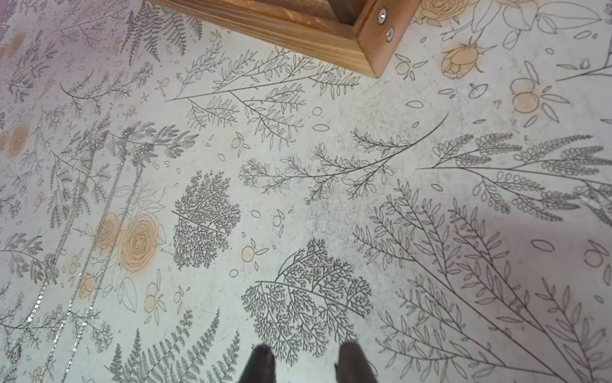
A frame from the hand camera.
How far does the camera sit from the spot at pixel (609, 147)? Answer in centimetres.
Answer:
15.0 centimetres
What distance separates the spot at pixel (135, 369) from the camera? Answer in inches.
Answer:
9.3 inches
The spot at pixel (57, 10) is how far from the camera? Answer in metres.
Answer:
0.455 metres
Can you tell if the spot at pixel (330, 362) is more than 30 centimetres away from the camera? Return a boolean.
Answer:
false
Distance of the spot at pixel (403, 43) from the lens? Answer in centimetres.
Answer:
20.6 centimetres
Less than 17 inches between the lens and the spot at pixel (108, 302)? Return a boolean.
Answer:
true
